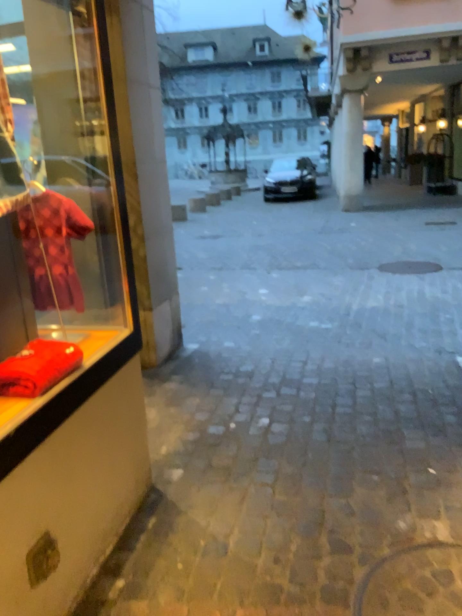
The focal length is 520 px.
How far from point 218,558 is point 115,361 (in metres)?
0.76

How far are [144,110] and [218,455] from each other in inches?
78.2

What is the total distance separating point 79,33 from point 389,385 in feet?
8.76

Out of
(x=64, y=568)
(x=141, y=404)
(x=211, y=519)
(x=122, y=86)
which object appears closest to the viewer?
(x=64, y=568)

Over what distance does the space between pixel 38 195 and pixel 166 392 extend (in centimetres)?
157

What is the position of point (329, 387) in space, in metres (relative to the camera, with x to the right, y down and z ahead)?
(0.57, 0.49, 2.95)

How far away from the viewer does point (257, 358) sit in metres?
3.43

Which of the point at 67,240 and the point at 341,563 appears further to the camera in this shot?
the point at 67,240

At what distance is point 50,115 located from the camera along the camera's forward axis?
10.1 feet

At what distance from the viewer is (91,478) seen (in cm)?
167

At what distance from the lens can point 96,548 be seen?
172cm

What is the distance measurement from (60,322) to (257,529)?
3.52 ft

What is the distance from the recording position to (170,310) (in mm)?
3572

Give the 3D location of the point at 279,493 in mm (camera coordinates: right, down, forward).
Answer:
(194, 757, 2029)

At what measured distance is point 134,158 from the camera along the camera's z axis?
294 cm

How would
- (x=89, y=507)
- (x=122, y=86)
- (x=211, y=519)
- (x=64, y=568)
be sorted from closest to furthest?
(x=64, y=568) → (x=89, y=507) → (x=211, y=519) → (x=122, y=86)

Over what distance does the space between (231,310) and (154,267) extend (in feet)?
3.76

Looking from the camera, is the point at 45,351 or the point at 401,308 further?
the point at 401,308

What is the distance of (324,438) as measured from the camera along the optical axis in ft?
7.89

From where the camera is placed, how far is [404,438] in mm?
2367

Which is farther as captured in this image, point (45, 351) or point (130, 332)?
point (130, 332)

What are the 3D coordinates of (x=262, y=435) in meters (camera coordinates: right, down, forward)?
(0.15, 0.64, 2.46)

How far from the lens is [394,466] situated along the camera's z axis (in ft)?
7.06
